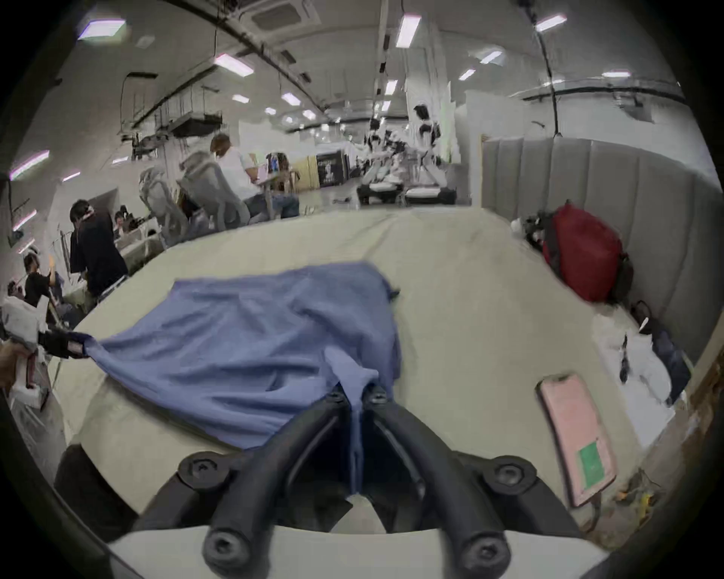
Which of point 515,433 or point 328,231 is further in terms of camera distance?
point 328,231

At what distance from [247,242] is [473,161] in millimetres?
2936

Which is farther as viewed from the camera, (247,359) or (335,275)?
(335,275)

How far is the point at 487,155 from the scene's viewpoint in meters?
0.754

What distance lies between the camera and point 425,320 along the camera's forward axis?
31.1cm

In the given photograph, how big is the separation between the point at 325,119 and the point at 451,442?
27.435ft

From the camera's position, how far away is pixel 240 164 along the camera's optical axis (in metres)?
1.308

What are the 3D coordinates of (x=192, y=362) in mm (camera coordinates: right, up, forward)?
(-260, -112, 251)

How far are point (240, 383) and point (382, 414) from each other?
0.742 ft

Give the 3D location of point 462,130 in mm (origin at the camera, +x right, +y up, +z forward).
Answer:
(1466, 2340, 2352)

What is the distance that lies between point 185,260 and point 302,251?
61.8 cm

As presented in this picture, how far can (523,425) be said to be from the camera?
0.153m

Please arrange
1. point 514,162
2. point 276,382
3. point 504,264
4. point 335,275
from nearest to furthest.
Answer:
point 276,382, point 335,275, point 504,264, point 514,162

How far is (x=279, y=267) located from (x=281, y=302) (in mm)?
210

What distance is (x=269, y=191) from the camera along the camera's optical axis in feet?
4.628

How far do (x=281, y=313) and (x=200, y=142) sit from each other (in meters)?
8.233

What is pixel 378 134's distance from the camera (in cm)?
296.8

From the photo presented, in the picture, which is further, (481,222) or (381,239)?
(481,222)

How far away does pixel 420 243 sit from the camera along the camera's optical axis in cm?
56.1

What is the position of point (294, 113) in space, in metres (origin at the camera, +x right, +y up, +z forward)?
(-2.352, 6.120, 5.563)

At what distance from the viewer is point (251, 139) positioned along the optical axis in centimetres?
507.4

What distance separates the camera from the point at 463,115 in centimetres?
214.6

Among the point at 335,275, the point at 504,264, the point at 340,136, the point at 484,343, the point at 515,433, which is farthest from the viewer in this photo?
the point at 340,136
